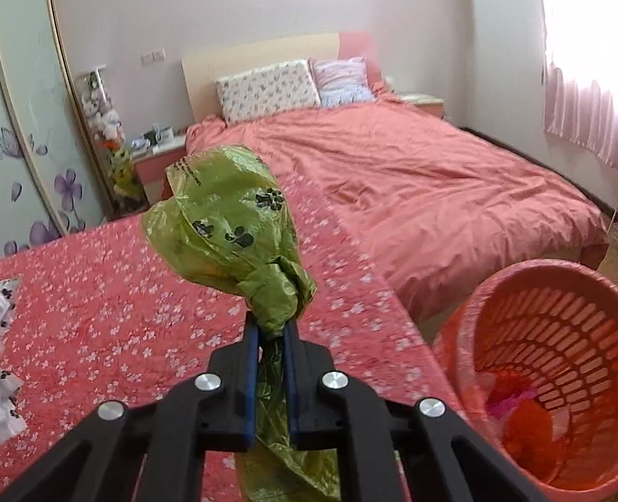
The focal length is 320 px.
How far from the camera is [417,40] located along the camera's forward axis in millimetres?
2232

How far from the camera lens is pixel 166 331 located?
27.3 centimetres

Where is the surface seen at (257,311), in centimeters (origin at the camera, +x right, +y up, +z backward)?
(-1.8, -2.2, -11.2)

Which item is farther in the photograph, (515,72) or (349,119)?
(515,72)

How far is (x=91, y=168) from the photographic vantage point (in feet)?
6.393

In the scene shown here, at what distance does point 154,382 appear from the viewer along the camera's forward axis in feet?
0.738

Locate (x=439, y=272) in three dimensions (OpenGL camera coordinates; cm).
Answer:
(29.5, -4.9, -66.8)

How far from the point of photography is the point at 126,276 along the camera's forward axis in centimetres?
34.7

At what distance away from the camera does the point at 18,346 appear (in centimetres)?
24.5

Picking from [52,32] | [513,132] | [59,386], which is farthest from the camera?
[513,132]

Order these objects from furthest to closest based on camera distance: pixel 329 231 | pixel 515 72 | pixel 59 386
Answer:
1. pixel 515 72
2. pixel 329 231
3. pixel 59 386

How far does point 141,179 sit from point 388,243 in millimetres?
1841

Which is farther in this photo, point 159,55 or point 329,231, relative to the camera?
point 159,55

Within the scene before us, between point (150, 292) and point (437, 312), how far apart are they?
60.8 centimetres

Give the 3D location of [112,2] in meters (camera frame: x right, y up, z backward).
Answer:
(-1.355, 1.826, -1.407)

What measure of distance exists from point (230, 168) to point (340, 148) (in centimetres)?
134.7

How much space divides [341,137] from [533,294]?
1.358 meters

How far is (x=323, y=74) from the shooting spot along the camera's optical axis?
2.044m

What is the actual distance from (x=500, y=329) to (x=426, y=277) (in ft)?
1.065

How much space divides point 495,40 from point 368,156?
2185mm

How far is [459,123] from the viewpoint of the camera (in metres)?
2.811

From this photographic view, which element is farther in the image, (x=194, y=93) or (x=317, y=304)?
(x=194, y=93)

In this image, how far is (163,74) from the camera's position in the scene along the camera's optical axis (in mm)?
1878
